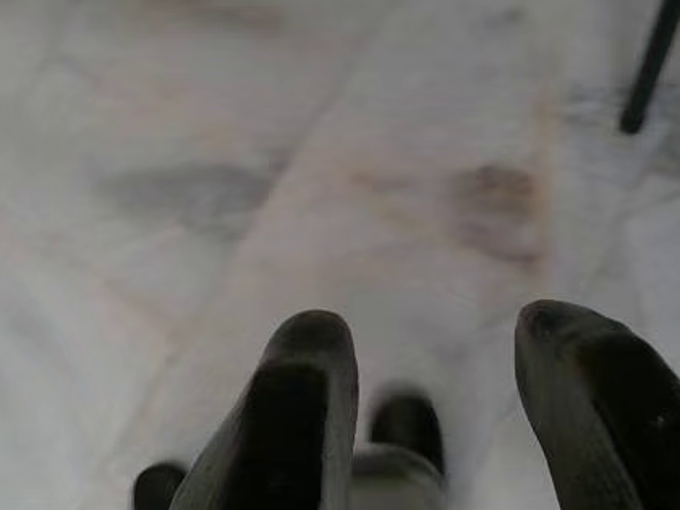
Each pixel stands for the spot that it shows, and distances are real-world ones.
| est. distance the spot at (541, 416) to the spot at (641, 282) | 58.8cm |
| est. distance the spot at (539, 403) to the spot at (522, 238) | 57.2cm |
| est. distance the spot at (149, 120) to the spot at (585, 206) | 49.0cm |
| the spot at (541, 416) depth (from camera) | 8.9cm |
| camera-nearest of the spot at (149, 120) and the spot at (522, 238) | the spot at (522, 238) |
